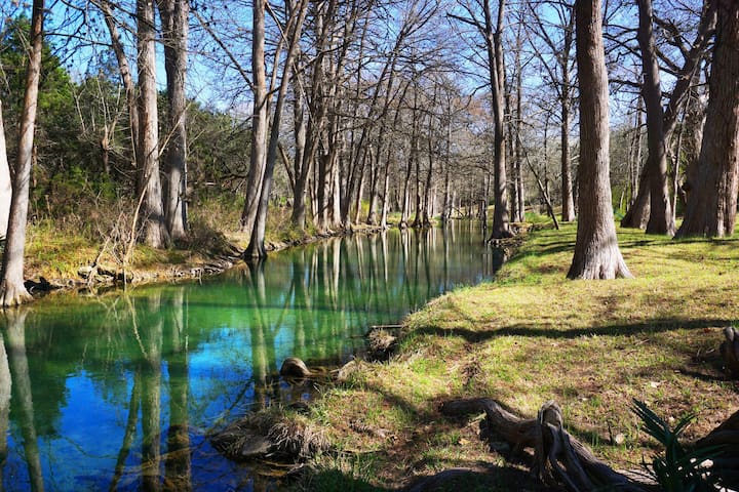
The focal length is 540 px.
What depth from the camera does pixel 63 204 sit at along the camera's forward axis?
575 inches

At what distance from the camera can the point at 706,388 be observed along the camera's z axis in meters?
4.49

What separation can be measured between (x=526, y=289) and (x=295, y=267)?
9.85 metres

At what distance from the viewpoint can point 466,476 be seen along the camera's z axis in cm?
346

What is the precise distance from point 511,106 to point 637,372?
3129 cm

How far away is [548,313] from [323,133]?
2370 cm

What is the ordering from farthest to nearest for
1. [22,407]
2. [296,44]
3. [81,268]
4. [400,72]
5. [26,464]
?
[400,72], [296,44], [81,268], [22,407], [26,464]

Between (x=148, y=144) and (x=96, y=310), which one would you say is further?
(x=148, y=144)

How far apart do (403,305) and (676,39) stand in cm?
1300

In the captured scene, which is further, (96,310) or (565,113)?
(565,113)

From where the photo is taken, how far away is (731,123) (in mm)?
11289

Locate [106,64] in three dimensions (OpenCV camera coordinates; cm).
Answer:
(-497, -344, 1014)

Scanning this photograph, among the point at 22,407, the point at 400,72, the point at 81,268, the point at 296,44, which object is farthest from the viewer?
the point at 400,72

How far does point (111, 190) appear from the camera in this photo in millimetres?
16234

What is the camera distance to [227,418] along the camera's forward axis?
215 inches

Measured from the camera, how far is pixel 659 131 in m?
14.8

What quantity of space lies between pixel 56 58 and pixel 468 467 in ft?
33.5

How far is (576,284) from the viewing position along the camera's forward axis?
861cm

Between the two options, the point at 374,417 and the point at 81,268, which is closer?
the point at 374,417

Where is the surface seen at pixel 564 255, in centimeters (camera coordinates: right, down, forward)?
(453, 23, 1252)

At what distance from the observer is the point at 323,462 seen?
4094 mm

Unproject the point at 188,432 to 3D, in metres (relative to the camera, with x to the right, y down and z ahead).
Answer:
(-1.75, 1.80, 5.20)

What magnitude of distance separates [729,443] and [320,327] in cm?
707
